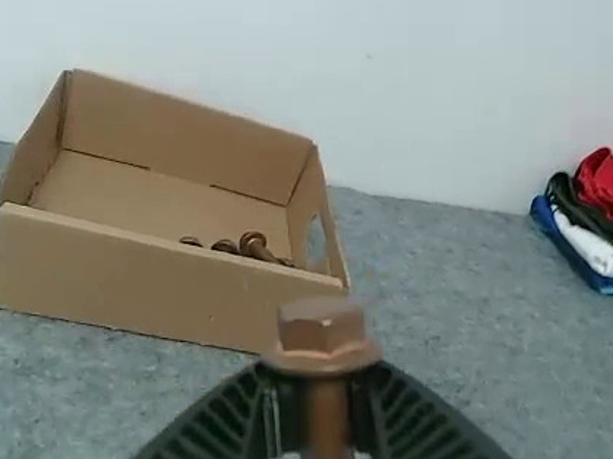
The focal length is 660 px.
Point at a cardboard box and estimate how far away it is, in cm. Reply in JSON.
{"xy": [122, 168], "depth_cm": 50.7}
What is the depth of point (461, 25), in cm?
57.0
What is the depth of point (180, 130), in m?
0.502
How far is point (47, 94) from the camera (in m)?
0.428
